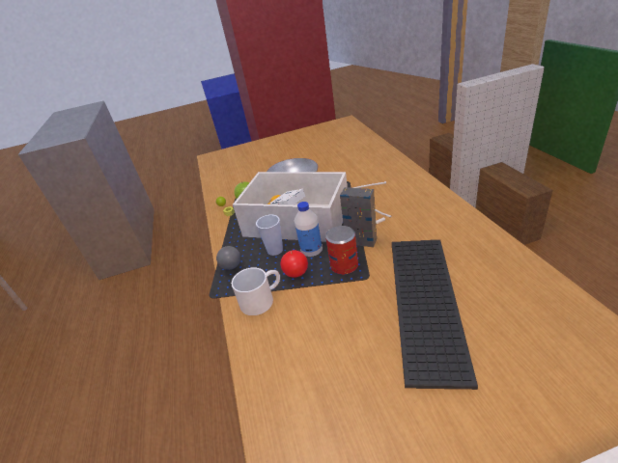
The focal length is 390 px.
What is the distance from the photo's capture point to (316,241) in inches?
41.97

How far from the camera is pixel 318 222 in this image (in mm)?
1096

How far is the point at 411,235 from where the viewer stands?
109.7 cm

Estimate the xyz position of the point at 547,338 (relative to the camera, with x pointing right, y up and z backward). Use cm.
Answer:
(47.7, -21.3, -77.3)

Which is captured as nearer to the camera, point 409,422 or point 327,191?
point 409,422

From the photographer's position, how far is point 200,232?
2593mm

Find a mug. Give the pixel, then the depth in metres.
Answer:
[258,296], 0.910 metres

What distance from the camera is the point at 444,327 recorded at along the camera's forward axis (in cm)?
81.1

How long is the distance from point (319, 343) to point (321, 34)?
1.790 meters

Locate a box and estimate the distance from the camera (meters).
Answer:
(359, 214), 1.027 meters

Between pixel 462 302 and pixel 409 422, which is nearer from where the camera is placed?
pixel 409 422

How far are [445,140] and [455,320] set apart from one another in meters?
1.894

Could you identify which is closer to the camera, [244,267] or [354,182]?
[244,267]

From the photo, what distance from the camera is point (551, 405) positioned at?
0.668 meters

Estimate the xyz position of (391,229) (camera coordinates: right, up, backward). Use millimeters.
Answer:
(242, 7, -1137)

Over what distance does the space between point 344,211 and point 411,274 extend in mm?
241

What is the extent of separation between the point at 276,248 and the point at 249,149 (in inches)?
32.06

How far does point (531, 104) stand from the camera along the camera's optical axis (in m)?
1.990

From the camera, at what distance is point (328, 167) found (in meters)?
1.515

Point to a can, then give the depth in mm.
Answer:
(342, 250), 955 mm
